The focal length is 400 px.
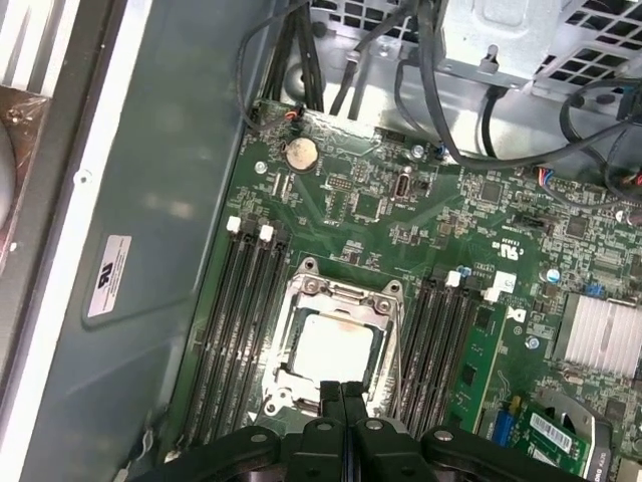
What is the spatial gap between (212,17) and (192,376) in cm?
20.2

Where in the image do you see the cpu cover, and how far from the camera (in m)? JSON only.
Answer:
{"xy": [345, 294], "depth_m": 0.247}

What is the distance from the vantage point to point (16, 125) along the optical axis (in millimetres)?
273

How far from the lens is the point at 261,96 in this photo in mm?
267

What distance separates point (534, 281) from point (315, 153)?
0.160 m

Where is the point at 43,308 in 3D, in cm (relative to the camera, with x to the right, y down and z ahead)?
(-7.4, 1.7, 10.5)

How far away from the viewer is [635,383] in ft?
0.813

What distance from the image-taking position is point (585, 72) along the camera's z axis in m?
0.244

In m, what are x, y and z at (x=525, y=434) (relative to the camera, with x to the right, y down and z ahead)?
(0.117, 0.107, 0.222)

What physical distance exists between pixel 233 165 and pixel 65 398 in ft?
0.525

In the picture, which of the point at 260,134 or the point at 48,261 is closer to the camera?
the point at 48,261

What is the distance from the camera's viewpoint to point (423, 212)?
0.253 m

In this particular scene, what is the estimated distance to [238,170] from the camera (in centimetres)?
25.6

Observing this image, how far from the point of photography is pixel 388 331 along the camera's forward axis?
0.248 m

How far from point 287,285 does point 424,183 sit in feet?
0.349

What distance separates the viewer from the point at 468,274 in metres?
0.242

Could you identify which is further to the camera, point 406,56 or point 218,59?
point 406,56

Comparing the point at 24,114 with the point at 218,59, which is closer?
the point at 218,59
